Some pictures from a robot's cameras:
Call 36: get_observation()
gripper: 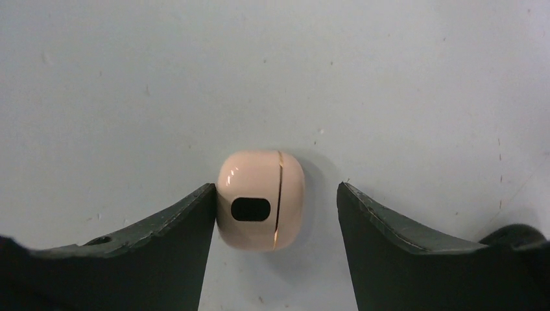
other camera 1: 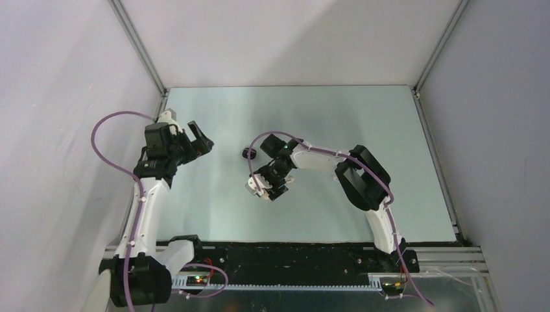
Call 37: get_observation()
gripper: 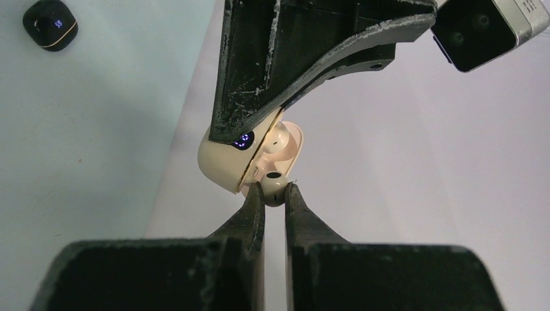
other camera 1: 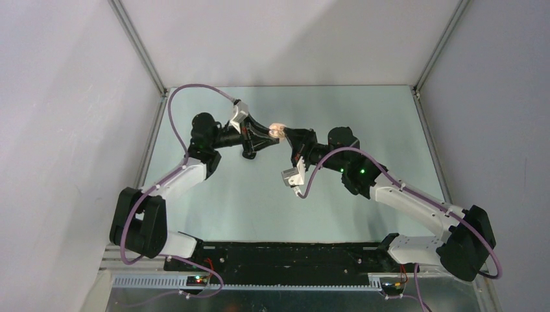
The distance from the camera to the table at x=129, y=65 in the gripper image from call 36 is 132 millimetres.
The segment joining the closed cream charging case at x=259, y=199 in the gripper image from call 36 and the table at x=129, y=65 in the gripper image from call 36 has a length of 89 millimetres.
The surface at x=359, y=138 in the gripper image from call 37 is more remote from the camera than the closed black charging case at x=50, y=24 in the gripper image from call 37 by 354 millimetres.
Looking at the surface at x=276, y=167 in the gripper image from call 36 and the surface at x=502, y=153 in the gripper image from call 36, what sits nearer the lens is the surface at x=276, y=167 in the gripper image from call 36.
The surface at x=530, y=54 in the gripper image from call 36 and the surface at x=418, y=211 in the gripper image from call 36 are 119 millimetres apart.
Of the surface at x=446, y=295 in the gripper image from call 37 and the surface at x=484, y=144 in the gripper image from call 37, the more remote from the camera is the surface at x=484, y=144 in the gripper image from call 37.
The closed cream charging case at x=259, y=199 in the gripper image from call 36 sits 130 millimetres from the camera.
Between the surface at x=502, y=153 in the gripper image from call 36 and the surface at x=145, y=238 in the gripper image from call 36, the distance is 216 millimetres.
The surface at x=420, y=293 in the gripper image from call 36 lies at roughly 64 millimetres from the camera.
